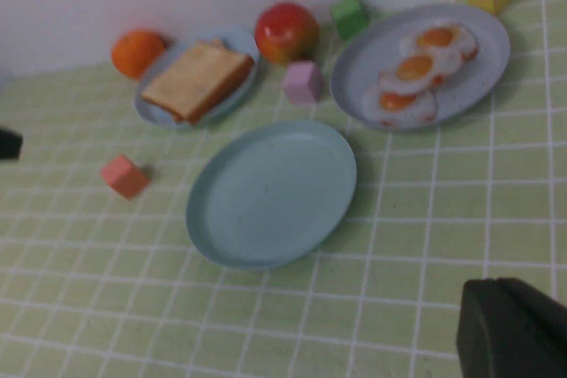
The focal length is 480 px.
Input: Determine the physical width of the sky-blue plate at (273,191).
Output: Roughly 18.4 centimeters.
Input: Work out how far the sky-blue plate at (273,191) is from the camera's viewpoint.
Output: Roughly 50.2 centimeters.
